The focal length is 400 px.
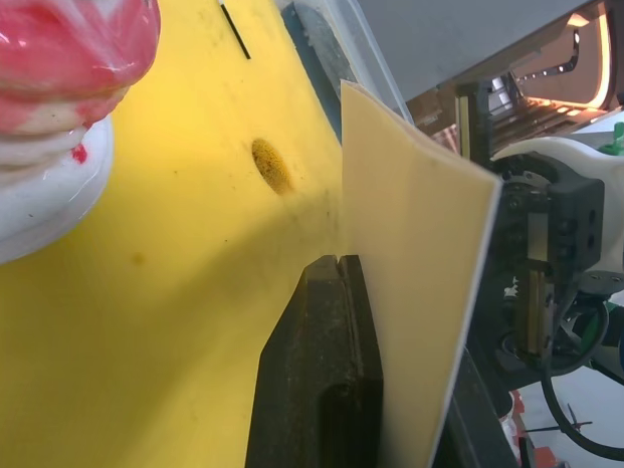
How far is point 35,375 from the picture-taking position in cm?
10.9

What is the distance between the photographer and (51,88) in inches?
3.13

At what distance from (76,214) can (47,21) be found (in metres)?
0.064

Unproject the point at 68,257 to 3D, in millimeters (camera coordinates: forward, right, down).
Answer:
(129, -80, 8)

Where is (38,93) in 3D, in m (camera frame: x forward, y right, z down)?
(0.079, -0.055, -0.028)

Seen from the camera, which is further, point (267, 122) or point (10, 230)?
point (267, 122)

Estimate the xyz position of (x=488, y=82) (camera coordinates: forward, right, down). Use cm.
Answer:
(16.2, 7.3, -6.2)

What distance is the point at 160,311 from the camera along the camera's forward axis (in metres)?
0.147

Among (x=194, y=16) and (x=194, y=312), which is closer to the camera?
(x=194, y=312)

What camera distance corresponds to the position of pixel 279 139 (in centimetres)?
27.6

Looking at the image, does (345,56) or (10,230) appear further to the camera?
(345,56)

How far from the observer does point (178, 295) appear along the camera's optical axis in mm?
157

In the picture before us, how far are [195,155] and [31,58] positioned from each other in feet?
0.399

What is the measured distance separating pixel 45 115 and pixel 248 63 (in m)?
0.213

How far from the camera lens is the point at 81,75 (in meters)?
0.083

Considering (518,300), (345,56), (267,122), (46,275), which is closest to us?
(46,275)

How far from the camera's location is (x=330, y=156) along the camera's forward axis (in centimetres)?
34.6

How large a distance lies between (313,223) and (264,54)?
140 mm

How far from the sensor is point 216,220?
0.628 ft

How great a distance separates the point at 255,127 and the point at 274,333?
20.9 cm

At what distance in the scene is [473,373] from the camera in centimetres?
6.0

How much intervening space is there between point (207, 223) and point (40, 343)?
86 mm

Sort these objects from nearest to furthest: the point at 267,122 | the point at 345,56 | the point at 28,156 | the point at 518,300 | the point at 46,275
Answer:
the point at 28,156 < the point at 46,275 < the point at 518,300 < the point at 267,122 < the point at 345,56
